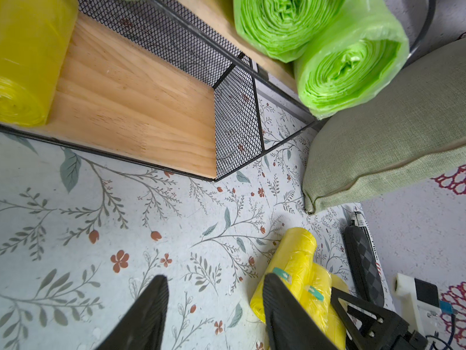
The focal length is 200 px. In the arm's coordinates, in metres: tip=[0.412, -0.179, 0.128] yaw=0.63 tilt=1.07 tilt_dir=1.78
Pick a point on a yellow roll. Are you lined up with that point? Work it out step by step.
Yellow roll: pixel (6, 67)
Spot straight below the gripper: (142, 281)
Gap right in the picture: about -0.125 m
Gap up in the picture: about 0.117 m
Picture right, in the arm's axes = (cos(yaw), sin(yaw)) = (cos(0.63), sin(0.63)) = (0.808, 0.589)
Picture up, in the arm's axes = (-sin(yaw), cos(yaw)) = (-0.589, 0.808)
Move = gap right * picture right + gap up * picture up = -0.125 * (0.808, 0.589) + 0.117 * (-0.589, 0.808) = (-0.170, 0.021) m
Target = tip + move = (0.412, -0.179) + (-0.170, 0.021) = (0.242, -0.158) m
Distance to move = sqrt((-0.170)^2 + 0.021^2) = 0.171 m
Lined up (within 0.02 m)? 0.171 >= 0.02, so no
